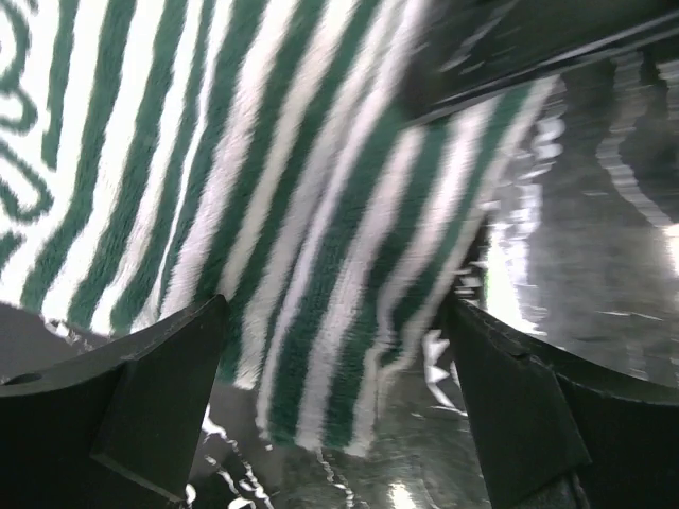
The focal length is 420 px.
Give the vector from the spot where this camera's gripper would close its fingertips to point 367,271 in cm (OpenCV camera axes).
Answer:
(1.1, -1.5, -1.3)

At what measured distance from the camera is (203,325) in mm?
127

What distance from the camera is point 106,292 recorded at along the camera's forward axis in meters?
0.152

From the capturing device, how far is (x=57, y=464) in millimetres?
64

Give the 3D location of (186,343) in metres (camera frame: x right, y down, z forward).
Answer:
(-0.042, 0.023, 0.113)

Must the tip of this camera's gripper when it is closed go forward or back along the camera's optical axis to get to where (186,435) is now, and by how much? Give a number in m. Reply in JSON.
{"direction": "back", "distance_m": 0.034}

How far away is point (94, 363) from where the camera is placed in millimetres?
84

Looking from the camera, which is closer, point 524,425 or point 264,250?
point 524,425

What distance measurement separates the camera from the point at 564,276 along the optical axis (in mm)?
152

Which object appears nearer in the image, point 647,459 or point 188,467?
point 647,459

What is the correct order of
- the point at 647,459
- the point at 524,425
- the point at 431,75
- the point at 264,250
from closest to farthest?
the point at 647,459 < the point at 524,425 < the point at 431,75 < the point at 264,250

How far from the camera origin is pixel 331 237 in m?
0.136

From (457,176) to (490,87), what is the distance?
29 mm

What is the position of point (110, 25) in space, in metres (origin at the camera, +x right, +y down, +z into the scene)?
(-0.076, -0.077, 0.136)

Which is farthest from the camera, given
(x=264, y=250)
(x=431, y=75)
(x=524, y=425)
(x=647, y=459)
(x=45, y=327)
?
(x=45, y=327)

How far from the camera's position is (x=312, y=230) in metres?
0.138

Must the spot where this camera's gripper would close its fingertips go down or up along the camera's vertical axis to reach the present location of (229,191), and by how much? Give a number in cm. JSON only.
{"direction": "up", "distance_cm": 4.1}

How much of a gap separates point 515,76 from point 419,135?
3.1 centimetres

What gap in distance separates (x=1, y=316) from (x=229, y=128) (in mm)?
152

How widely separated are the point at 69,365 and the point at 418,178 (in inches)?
4.01

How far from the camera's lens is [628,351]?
0.155m

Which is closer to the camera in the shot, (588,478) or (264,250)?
(588,478)

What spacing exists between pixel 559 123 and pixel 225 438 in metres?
0.187

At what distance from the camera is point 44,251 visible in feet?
0.496

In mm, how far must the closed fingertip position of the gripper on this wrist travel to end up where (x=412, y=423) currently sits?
64

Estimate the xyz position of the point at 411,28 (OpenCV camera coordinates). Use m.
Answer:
(0.020, -0.066, 0.117)

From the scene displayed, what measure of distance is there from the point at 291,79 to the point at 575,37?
0.076 m
